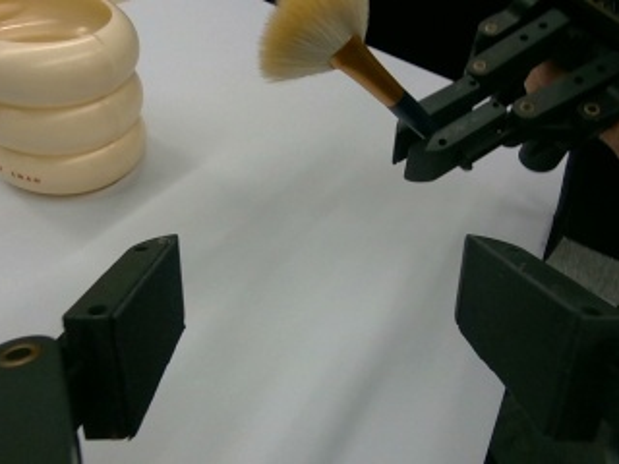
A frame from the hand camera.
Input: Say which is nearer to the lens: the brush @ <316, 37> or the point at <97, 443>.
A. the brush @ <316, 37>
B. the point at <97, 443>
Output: A
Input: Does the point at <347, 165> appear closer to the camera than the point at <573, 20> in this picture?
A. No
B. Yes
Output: A
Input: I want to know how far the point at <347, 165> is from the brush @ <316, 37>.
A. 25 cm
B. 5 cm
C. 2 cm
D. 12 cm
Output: A
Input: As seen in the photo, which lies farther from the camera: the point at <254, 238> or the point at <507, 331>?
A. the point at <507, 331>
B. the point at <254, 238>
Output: B
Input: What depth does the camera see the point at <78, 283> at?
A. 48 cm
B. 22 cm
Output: B
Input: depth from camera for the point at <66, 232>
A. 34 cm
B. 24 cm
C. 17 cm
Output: B
